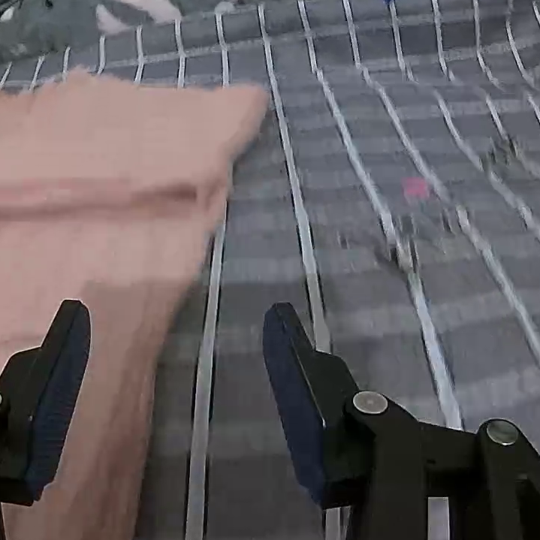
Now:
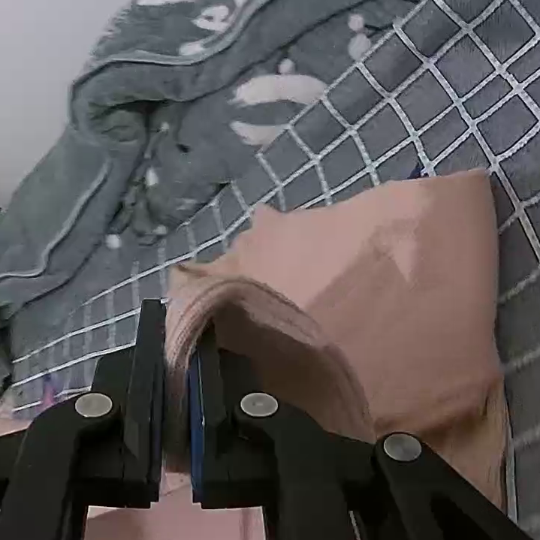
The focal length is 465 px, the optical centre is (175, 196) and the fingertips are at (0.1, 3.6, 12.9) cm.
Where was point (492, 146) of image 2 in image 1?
[282, 98]
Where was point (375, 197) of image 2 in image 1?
[174, 90]
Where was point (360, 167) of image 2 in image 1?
[173, 75]
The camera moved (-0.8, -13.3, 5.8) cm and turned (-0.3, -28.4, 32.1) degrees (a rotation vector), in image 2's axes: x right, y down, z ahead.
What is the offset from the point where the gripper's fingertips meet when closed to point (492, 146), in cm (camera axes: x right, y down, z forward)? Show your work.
Same point in image 1: (282, 98)
Lens distortion: significant, but it mostly cancels in the depth
With the camera's turn undone = (282, 98) rotated by (0.3, 28.4, -32.1) degrees = (470, -54)
Shift in y = -54 - 146 = -200 px
Pixels from centre = -54 - 196 = -250 px
Depth = (focal length * move down - pixels from centre * move ahead) / shift = (465 * (-13.3) - (-250) * 5.8) / (-200) = (-6184.5 - (-1450)) / (-200) = -4734.5 / (-200) = 23.7 cm
Right of the camera: about 19.6 cm
Down from the camera: about -3.1 cm
Offset = (right, down, depth) - fingertips = (19.6, -3.1, 23.7) - (0.1, 3.6, 12.9) = (19.5, -6.7, 10.8) cm
Is that point where the fingertips would close? no
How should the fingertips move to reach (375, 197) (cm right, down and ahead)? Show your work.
Same point in image 1: (174, 90)
Lens distortion: significant, but it mostly cancels in the depth
With the camera's turn undone = (174, 90) rotated by (0.3, 28.4, -32.1) degrees = (344, 28)
Shift in y = 28 - 197 = -169 px
Pixels from centre = 28 - 196 = -168 px
Depth = (focal length * move down - pixels from centre * move ahead) / shift = (465 * (-13.3) - (-168) * 5.8) / (-169) = (-6184.5 - (-974.4)) / (-169) = -5210.1 / (-169) = 30.8 cm
Right of the camera: about 14.2 cm
Down from the camera: about 0.1 cm
Offset = (right, down, depth) - fingertips = (14.2, 0.1, 30.8) - (0.1, 3.6, 12.9) = (14.1, -3.5, 17.9) cm
Is that point where the fingertips would close? no
